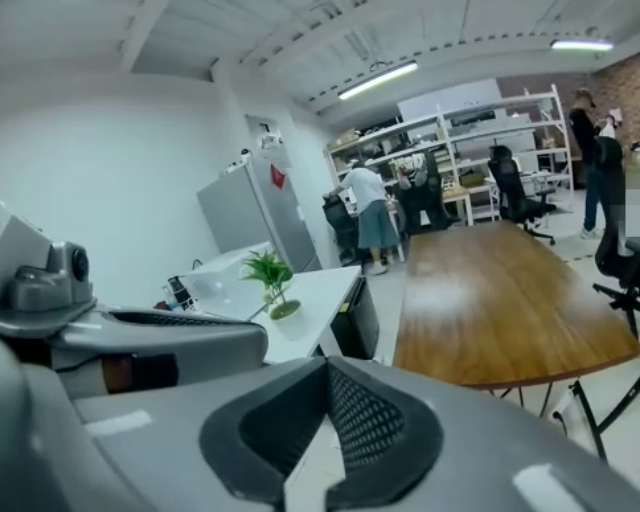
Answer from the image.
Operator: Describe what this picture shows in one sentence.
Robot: A wide-angle view over grey robot parts shows a bright room with a wooden table, a white table holding a green potted plant, black office chairs, white shelving and two people standing in the background.
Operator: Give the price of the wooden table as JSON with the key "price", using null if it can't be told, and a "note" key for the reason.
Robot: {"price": null, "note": "The photo doesn't show what the table cost."}
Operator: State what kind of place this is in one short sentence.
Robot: It is an indoor office or workshop with white walls and shelving.
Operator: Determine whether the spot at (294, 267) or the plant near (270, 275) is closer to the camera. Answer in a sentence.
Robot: The spot at (294, 267) and the plant near (270, 275) differ in depth, and the closer of them is the plant near (270, 275).
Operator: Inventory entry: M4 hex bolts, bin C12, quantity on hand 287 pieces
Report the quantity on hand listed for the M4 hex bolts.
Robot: 287 pieces
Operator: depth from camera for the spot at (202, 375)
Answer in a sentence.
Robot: The range from the camera to the spot at (202, 375) is 0.081 m.
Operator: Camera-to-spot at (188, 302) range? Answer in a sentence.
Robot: Measured from the camera, the spot at (188, 302) is 1.108 m away.
